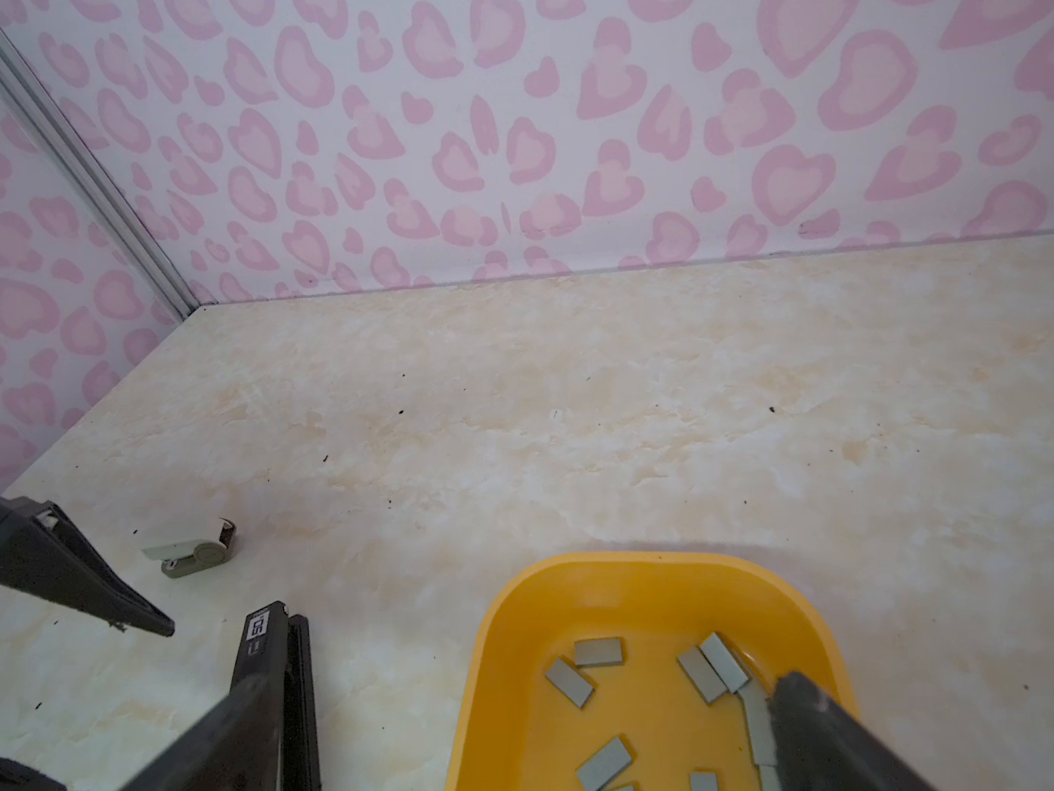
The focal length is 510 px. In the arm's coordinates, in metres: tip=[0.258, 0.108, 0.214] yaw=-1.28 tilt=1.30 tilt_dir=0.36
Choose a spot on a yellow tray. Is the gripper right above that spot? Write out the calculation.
Yellow tray: at (480, 705)
Where the gripper would land: below the picture
Error right in the picture ≈ -0.058 m
Error up in the picture ≈ 0.055 m
Picture right, in the arm's axes = (cos(yaw), sin(yaw)) = (cos(-1.28), sin(-1.28)) = (0.287, -0.958)
Picture up, in the arm's axes = (-sin(yaw), cos(yaw)) = (0.958, 0.287)
Move = error right · picture right + error up · picture up = -0.058 · (0.287, -0.958) + 0.055 · (0.958, 0.287) = (0.036, 0.071) m
Target = tip + move = (0.258, 0.108) + (0.036, 0.071) = (0.294, 0.179) m
Length of the move = √(0.036² + 0.071²) = 0.080 m
Lined up (within 0.02 m)? 0.080 ≥ 0.02, so no
